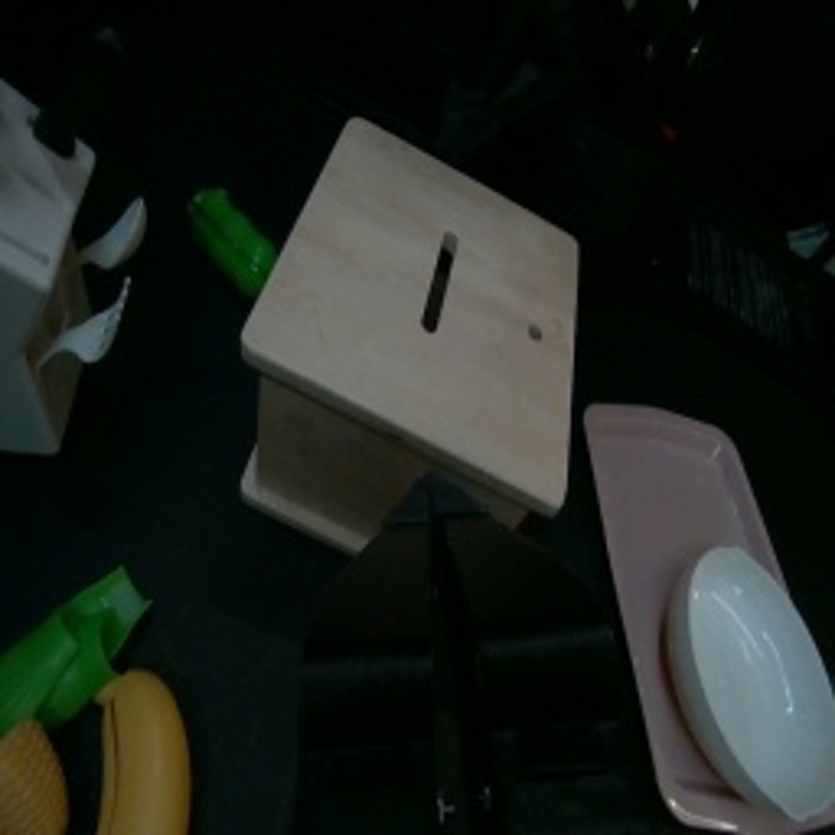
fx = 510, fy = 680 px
Look at the wooden slot box at 409,311: is the pink tray at 650,624 to its left or its right in the photo?
Answer:
right
Against the white bowl at 758,663, is the banana farther from or nearer to the camera? Reply farther or closer.
Answer:
closer
To get to the pink tray at 650,624 in this view, which way must the banana slide, left or right?
Answer:
right
